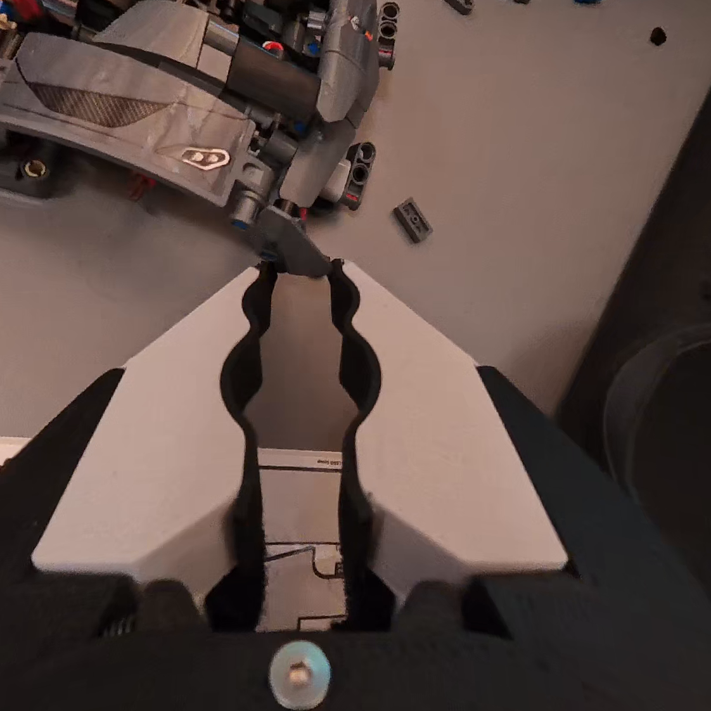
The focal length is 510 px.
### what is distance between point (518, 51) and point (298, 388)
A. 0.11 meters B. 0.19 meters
B.

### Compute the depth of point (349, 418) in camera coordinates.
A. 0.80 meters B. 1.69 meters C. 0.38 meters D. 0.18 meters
D.

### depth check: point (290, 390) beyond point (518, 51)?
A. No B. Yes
A.

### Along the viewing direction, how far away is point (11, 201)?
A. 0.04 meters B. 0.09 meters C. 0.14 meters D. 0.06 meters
C.

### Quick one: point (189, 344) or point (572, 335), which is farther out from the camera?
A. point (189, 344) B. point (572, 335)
B.

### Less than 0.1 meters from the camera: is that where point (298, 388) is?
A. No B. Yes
A.

